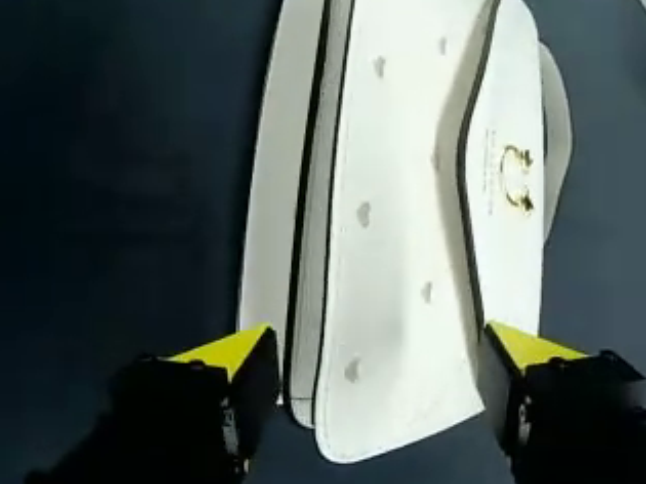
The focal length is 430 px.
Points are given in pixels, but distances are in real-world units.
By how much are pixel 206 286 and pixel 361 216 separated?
69 millimetres

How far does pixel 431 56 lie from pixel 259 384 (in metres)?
0.118

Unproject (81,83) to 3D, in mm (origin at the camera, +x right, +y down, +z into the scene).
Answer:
(-87, -51, 129)

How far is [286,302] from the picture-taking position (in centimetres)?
16.6

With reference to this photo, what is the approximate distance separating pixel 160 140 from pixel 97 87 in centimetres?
3.1

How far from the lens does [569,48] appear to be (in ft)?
1.026

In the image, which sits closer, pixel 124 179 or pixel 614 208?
pixel 124 179

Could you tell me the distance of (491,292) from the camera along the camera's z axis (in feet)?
0.499

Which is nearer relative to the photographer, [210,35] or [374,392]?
[374,392]

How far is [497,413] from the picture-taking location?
0.307ft

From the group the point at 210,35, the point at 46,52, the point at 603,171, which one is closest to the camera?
the point at 46,52

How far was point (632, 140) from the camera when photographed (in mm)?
399

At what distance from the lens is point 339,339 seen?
118mm

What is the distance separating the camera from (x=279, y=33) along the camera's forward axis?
0.546ft

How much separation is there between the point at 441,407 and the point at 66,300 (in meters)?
0.133

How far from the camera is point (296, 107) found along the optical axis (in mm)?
170

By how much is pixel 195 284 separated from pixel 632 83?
0.544 metres

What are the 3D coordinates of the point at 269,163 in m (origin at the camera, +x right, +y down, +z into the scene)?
(-0.021, -0.030, 0.167)

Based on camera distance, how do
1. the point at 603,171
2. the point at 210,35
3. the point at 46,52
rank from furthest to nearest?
the point at 603,171 > the point at 210,35 > the point at 46,52

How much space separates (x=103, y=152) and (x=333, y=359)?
0.101m

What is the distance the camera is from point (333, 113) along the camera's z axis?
0.122 metres

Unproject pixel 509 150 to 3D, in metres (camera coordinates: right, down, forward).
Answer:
(0.075, -0.035, 0.160)

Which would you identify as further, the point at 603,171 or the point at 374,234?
the point at 603,171
